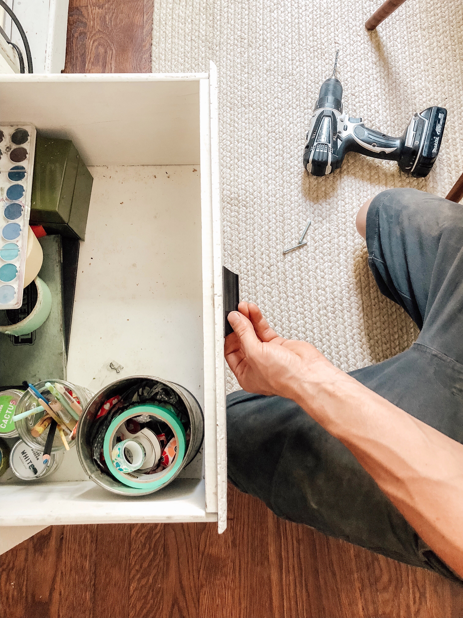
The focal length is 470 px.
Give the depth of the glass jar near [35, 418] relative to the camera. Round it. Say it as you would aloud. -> twenty-four inches
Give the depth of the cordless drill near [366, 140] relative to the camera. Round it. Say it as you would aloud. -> thirty-eight inches
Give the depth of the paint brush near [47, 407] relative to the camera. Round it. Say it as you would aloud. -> twenty-three inches
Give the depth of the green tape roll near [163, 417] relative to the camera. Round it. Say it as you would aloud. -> twenty-two inches
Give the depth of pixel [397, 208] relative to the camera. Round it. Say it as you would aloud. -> thirty-two inches
